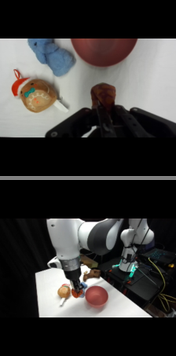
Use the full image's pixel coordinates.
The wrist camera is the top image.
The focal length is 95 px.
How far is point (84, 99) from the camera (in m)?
0.356
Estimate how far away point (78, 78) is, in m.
0.335
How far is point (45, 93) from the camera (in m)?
0.278
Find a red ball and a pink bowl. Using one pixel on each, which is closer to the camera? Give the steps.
Red ball: pixel (103, 92), depth ≈ 14.3 cm
Pink bowl: pixel (103, 50), depth ≈ 30.6 cm
Comparison: 14.3 < 30.6
Closer to the camera: red ball
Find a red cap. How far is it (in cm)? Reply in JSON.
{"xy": [19, 86], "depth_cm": 28.3}
